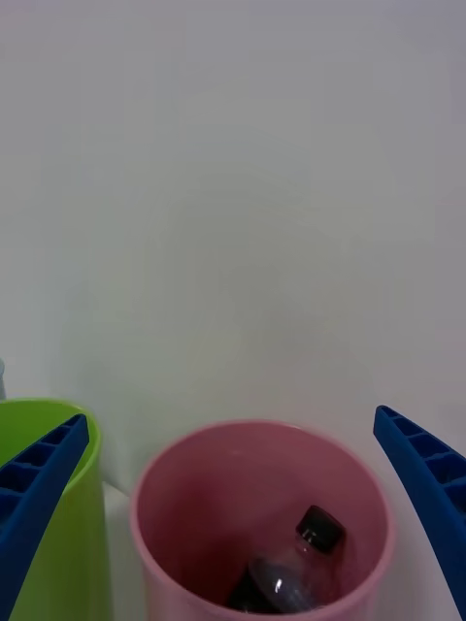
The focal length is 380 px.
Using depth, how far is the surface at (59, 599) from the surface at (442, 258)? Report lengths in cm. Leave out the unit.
35.4

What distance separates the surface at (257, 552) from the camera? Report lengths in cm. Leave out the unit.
33.6

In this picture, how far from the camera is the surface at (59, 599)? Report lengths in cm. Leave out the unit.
26.7

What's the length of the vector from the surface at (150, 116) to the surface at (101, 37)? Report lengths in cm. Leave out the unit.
9.4

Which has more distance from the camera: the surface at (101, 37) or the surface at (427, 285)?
surface at (101, 37)

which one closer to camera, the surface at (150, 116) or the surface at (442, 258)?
surface at (442, 258)

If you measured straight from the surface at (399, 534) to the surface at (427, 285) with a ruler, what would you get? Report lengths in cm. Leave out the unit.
21.0

